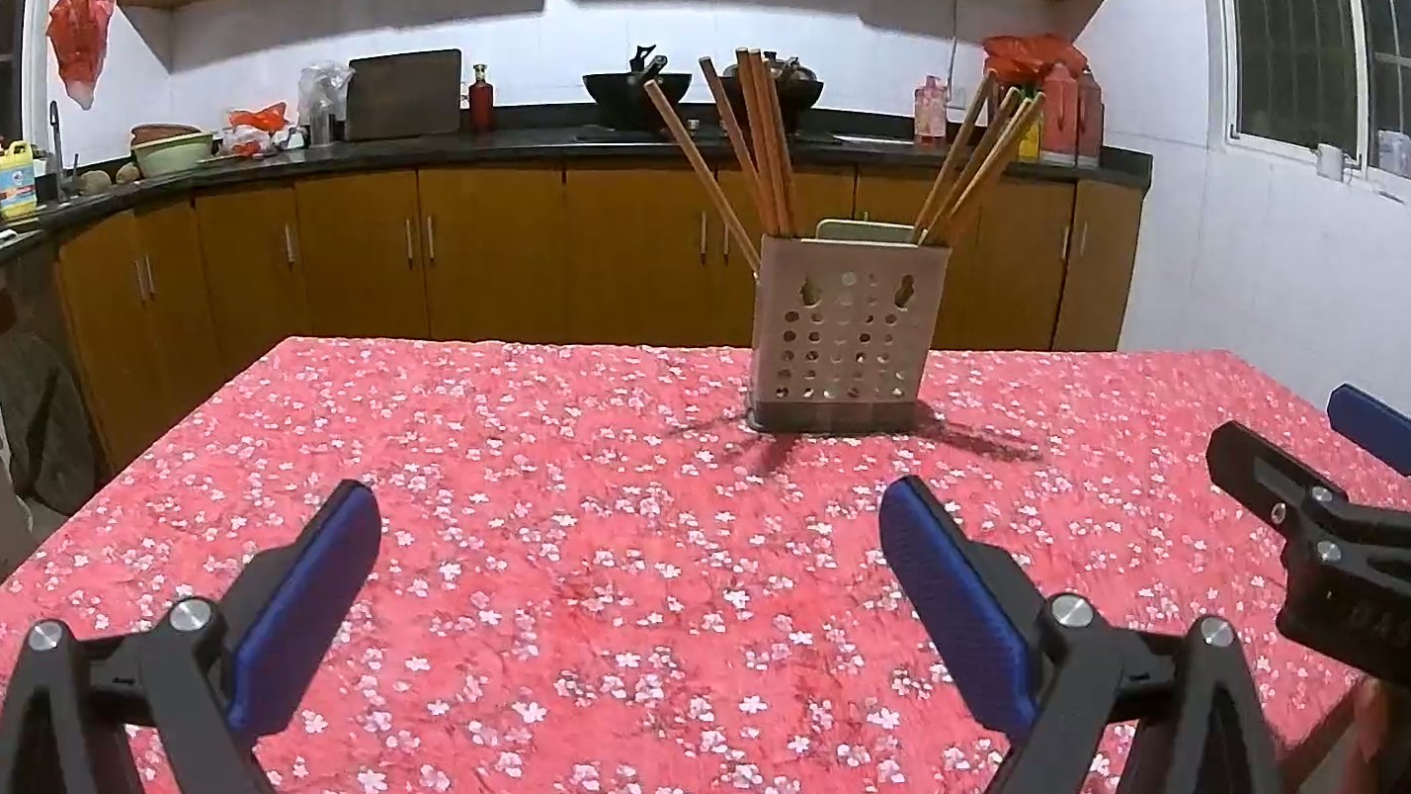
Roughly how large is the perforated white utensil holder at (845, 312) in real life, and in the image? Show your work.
Actual span ≈ 15.7 cm
Opposite edges: (844, 433), (854, 222)
Span in pixels = √((854 - 844)² + (433 - 222)²) = 211 px
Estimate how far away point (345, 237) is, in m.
1.510
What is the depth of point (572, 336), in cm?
162.6
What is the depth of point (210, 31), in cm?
178.5
